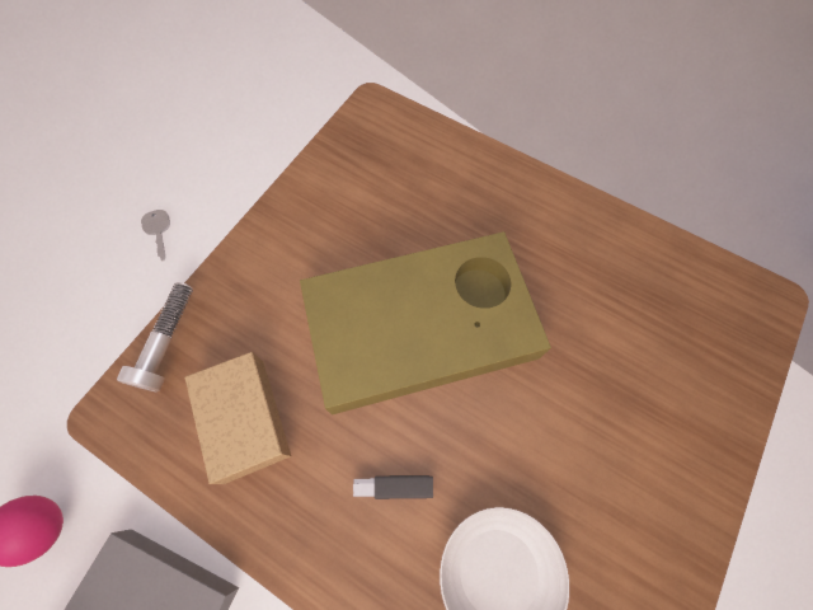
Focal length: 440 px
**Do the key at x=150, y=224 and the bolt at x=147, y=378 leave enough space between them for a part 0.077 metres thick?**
No.

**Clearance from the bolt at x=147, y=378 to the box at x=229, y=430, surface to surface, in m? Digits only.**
0.024

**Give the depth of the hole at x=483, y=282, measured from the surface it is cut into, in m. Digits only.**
0.023

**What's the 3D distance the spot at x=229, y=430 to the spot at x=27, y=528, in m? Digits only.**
0.132

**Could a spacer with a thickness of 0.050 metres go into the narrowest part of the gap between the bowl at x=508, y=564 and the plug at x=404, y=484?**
No.

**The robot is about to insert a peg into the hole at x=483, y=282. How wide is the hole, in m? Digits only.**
0.045

